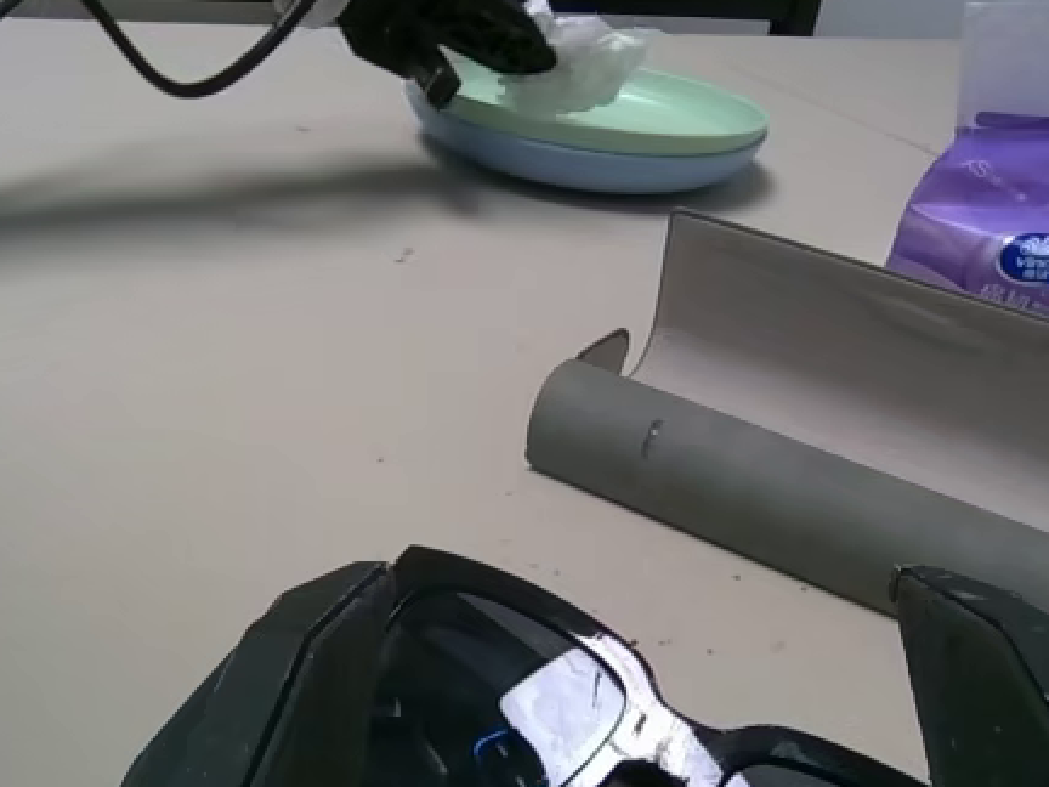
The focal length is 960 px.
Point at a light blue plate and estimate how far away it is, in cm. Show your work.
Position in the image: (596, 171)
Edge pixels: (423, 129), (733, 172)
Apparent size = sqrt((733 - 423)^2 + (172 - 129)^2) = 313 px
Actual size: about 15.0 cm
Depth = focal length * actual size / apparent size = 960 * 15.0 / 313 = 46.0 cm
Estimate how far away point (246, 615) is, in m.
0.20
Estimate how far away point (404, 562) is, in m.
0.20
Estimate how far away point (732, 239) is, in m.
0.28
